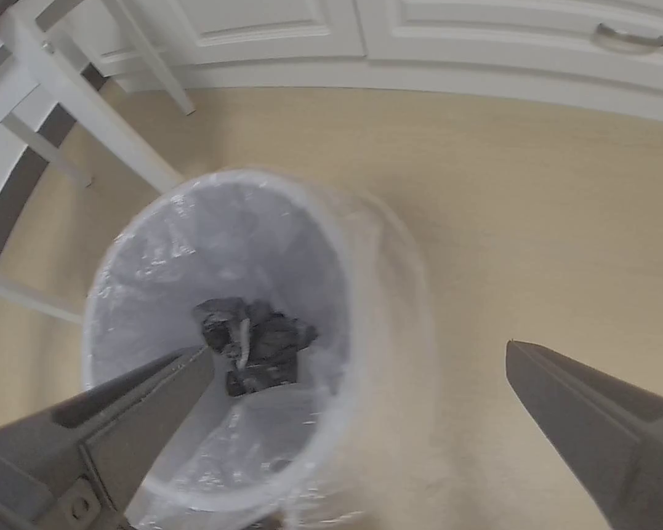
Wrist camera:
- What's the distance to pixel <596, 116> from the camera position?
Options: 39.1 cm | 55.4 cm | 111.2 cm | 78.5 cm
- 39.1 cm
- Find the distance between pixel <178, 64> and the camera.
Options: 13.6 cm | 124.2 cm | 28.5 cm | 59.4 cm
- 59.4 cm
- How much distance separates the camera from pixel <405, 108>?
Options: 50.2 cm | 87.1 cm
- 50.2 cm
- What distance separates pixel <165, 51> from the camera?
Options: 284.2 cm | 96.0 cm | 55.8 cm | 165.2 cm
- 55.8 cm
